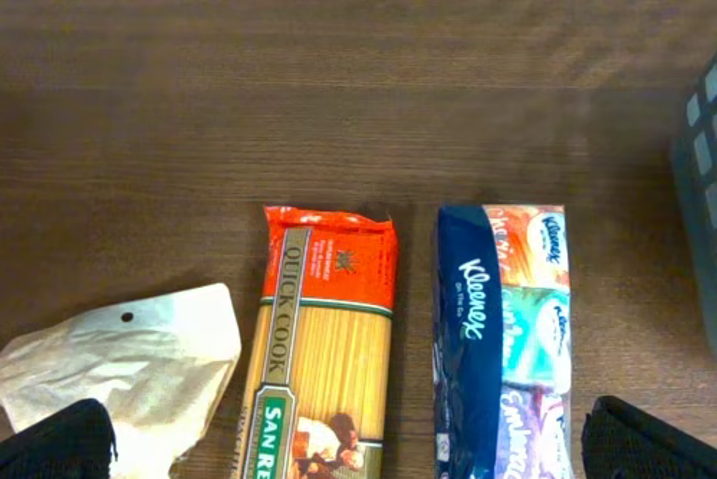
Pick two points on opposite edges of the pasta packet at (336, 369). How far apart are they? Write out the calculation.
Physical size ~ 8.2 cm
Edge pixels: (250, 361), (387, 375)
Apparent size = sqrt((387 - 250)**2 + (375 - 361)**2) = 138 px
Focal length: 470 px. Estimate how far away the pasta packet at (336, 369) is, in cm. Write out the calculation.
Depth = focal length * physical size / apparent size = 470 * 8.2 / 138 = 27.9 cm
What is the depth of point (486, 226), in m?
0.265
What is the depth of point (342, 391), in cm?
26.7
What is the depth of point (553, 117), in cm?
36.2
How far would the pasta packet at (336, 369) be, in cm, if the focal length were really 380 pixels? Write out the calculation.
Depth = focal length * physical size / apparent size = 380 * 8.2 / 138 = 22.6 cm
